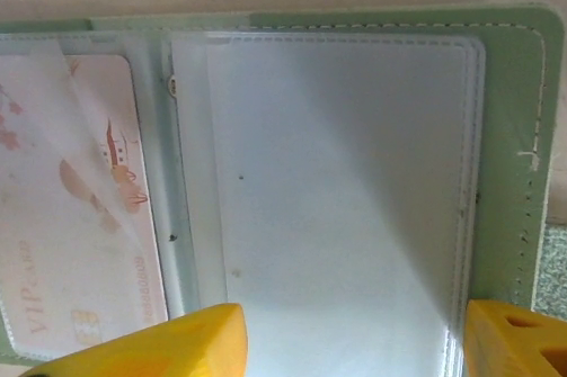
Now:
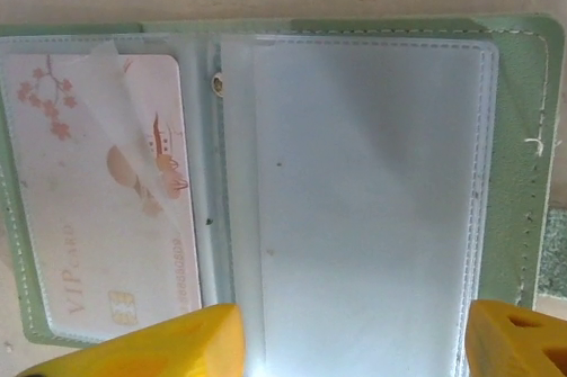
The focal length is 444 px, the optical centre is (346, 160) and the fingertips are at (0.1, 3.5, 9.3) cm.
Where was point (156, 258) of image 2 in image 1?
[118, 277]
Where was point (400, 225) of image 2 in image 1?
[378, 244]
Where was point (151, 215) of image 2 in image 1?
[110, 231]
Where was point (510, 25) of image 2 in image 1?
[499, 17]
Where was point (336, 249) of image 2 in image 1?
[307, 270]
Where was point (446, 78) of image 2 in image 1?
[425, 80]
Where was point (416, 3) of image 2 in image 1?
out of view
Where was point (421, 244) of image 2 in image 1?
[401, 265]
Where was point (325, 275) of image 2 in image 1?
[296, 298]
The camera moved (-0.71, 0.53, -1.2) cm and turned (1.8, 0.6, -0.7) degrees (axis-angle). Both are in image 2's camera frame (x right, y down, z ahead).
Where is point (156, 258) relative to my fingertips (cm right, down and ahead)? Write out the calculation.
In image 1: (118, 277)
Lens distortion: small
With the camera's turn undone = (118, 277) rotated by (-1.8, -0.6, 0.7) degrees = (109, 290)
Shift in x = 109 - 156 = -47 px
Pixels from centre = 109 - 346 = -237 px
Depth = (focal length * move right - pixels from centre * move ahead) / shift = (444 * (-0.71) - (-237) * (-1.2)) / (-47) = (-315.24 - 284.4) / (-47) = -599.64 / (-47) = 12.8 cm
Right of the camera = (x - centre x) * depth / focal length = (156 - 346) * 12.8 / 444 = -5.5 cm
Down from the camera = (y - centre y) * depth / focal length = (258 - 160) * 12.8 / 444 = 2.8 cm
Offset = (right, down, depth) - fingertips = (-5.5, 2.8, 12.8) - (0.1, 3.5, 9.3) = (-5.6, -0.7, 3.5) cm
Would closing now pinch that exact spot? no
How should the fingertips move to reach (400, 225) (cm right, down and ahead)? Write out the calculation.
In image 1: (378, 244)
Lens distortion: small
With the camera's turn undone = (378, 244) rotated by (-1.8, -0.6, 0.7) degrees = (372, 259)
Shift in y = 259 - 225 = 34 px
Pixels from centre = 259 - 160 = 99 px
Depth = (focal length * move down - pixels from centre * move ahead) / shift = (444 * 0.53 - 99 * (-1.2)) / 34 = (235.32 - (-118.8)) / 34 = 354.12 / 34 = 10.4 cm
Right of the camera = (x - centre x) * depth / focal length = (400 - 346) * 10.4 / 444 = 1.3 cm
Down from the camera = (y - centre y) * depth / focal length = (225 - 160) * 10.4 / 444 = 1.5 cm
Offset = (right, down, depth) - fingertips = (1.3, 1.5, 10.4) - (0.1, 3.5, 9.3) = (1.2, -2.0, 1.1) cm
Would closing now pinch that exact spot? no
